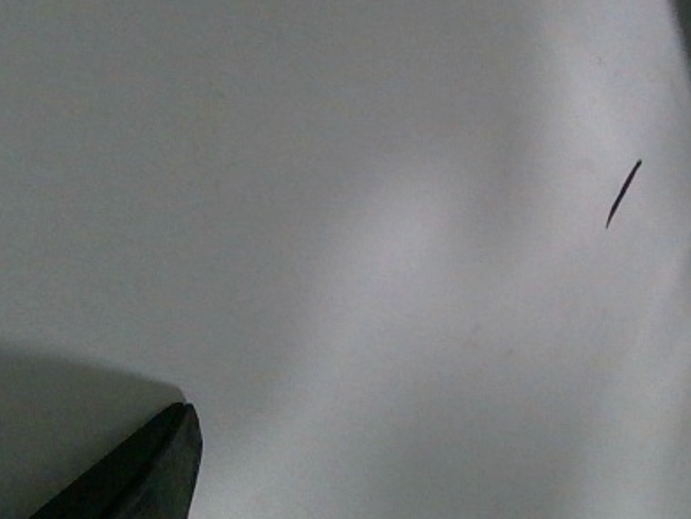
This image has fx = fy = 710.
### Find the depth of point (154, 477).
about 84 mm

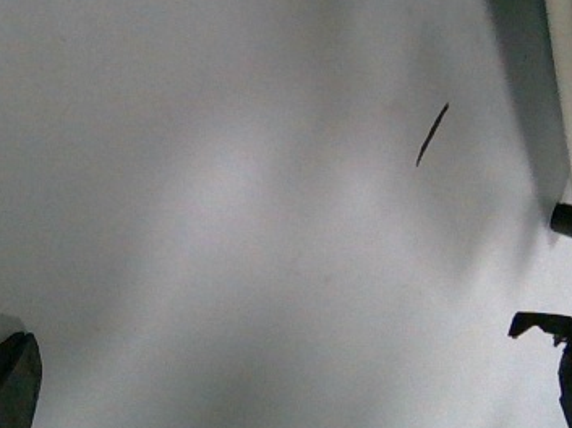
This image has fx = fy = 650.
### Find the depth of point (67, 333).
about 103 mm

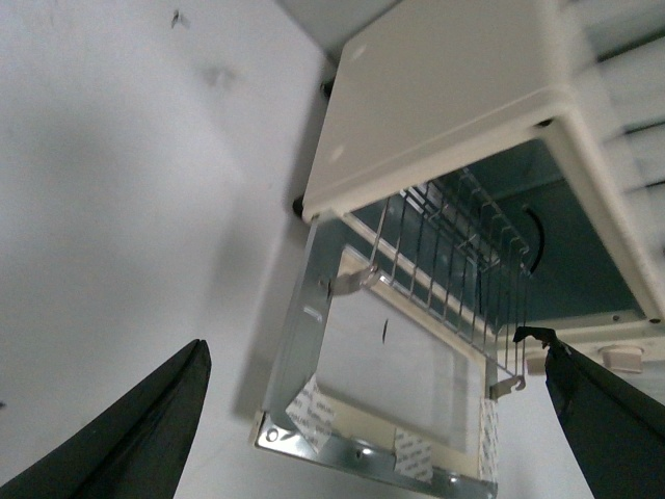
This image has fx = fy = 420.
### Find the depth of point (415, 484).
about 293 mm

